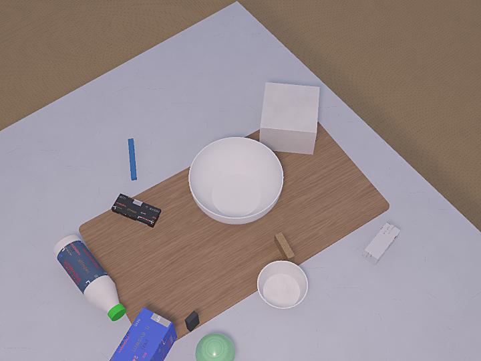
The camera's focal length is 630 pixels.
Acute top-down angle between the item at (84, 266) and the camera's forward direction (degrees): 40
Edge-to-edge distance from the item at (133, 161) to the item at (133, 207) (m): 0.04
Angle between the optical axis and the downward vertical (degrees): 30
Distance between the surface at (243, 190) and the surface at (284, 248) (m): 0.16
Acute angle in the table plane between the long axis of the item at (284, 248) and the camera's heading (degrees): 26
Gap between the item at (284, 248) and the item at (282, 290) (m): 0.01
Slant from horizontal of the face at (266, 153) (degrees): 82
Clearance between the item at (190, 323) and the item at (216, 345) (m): 0.03
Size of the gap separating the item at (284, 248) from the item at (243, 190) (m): 0.04
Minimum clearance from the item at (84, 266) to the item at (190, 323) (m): 0.11
